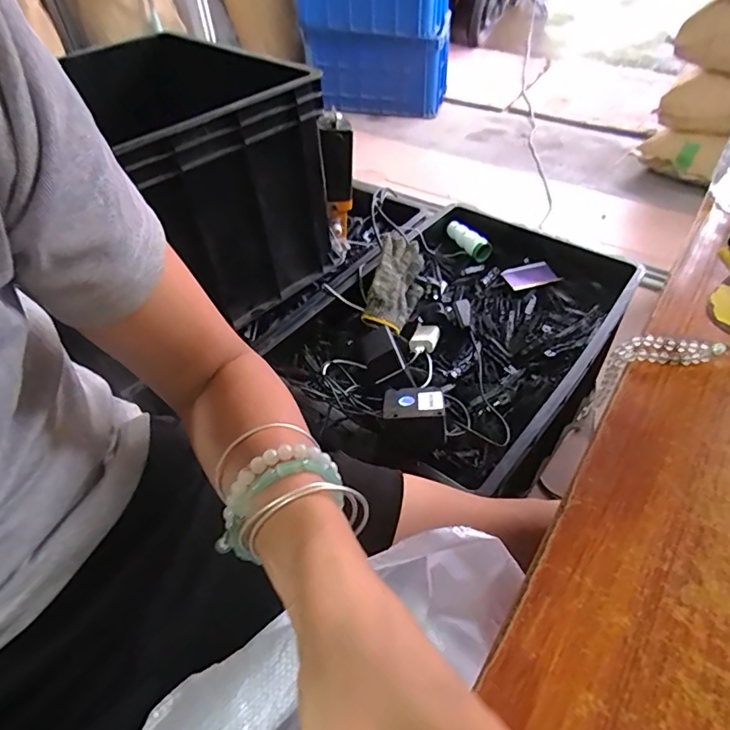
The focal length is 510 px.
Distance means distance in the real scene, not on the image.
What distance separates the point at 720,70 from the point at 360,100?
50.68 inches

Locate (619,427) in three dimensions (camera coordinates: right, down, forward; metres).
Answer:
(0.156, 0.038, 0.303)

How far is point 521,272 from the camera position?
97.1cm

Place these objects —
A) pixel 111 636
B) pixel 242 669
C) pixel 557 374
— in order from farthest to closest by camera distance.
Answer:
pixel 557 374
pixel 111 636
pixel 242 669

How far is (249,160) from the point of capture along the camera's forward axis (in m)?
0.710

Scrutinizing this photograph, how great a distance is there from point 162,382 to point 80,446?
59mm

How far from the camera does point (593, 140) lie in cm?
195.2

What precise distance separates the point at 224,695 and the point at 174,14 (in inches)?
97.47

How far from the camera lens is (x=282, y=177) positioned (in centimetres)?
76.7

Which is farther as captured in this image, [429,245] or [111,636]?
[429,245]

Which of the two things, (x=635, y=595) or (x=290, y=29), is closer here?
(x=635, y=595)

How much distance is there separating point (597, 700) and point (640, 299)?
1.271 m

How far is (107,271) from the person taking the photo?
24.6 cm

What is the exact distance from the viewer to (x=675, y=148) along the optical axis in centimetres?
167.2

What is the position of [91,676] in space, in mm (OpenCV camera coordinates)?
(-173, 198, 325)

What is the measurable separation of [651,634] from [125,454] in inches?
12.21

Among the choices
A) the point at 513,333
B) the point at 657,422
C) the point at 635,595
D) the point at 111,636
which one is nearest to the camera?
the point at 635,595

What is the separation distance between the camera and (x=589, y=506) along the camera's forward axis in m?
0.270

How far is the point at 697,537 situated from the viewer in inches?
10.01

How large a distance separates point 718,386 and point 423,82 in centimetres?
212.7

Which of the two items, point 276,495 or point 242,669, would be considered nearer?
point 276,495

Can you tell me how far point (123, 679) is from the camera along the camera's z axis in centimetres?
32.8

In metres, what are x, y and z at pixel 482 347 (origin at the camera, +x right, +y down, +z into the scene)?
(0.198, -0.030, 0.844)
